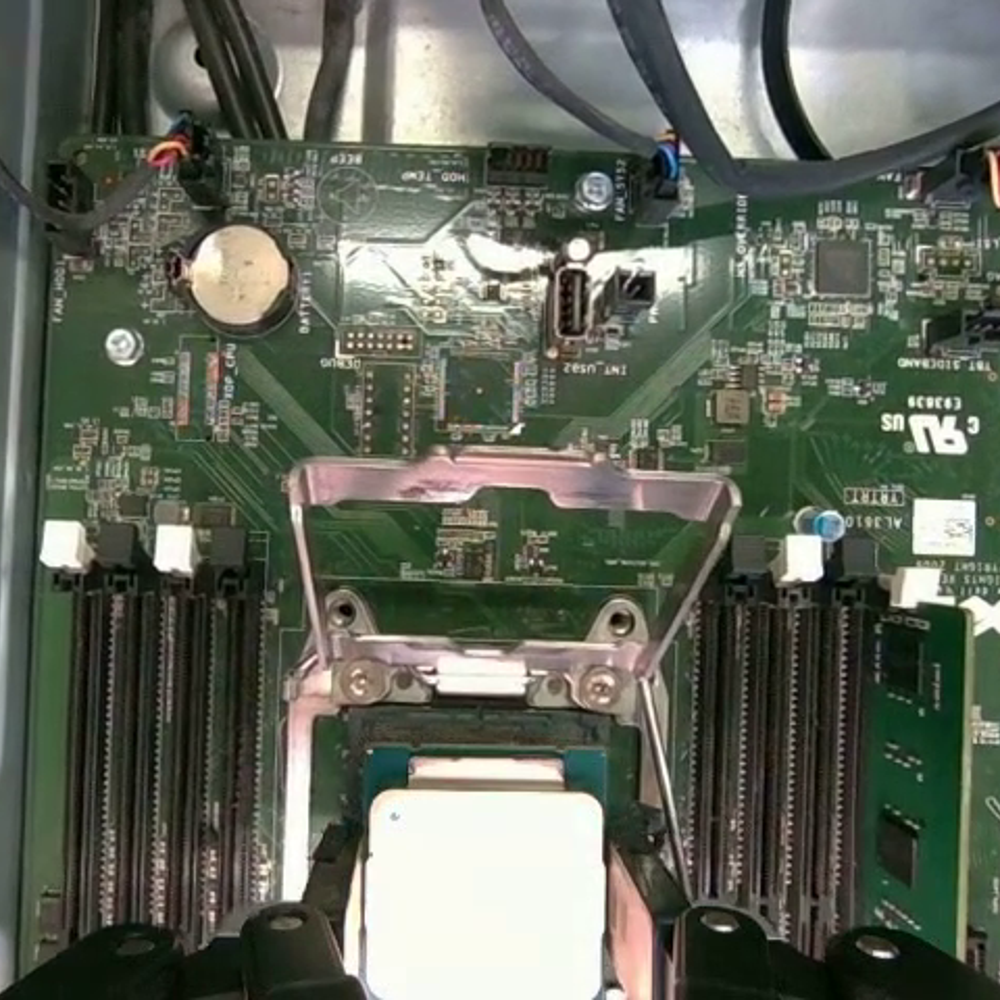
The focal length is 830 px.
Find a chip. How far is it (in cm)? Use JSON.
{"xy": [840, 259], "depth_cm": 16.9}
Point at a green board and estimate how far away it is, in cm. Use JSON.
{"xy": [776, 369], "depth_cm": 16.9}
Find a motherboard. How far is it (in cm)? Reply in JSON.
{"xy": [878, 355], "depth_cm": 16.9}
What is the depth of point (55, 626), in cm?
16.4
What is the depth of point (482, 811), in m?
0.148
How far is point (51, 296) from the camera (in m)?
0.168
